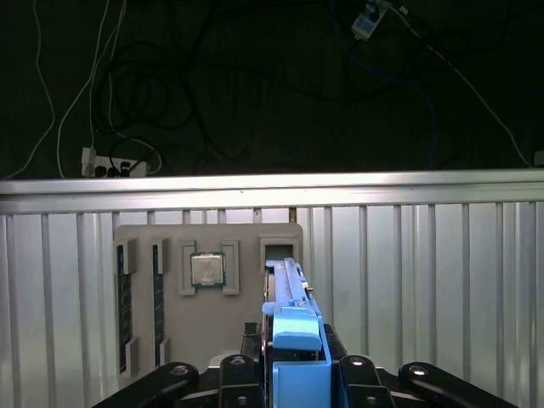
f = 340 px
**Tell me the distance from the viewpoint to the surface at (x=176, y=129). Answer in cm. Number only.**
121.2

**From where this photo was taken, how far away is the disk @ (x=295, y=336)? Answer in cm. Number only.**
12.2

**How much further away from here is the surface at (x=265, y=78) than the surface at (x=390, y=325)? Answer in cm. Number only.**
83.0

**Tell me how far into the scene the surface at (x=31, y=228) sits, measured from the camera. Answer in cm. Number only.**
37.5

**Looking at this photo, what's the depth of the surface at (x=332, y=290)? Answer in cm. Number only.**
38.5

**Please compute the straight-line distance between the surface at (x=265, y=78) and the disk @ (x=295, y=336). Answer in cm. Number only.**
121.2

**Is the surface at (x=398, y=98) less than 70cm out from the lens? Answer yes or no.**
no

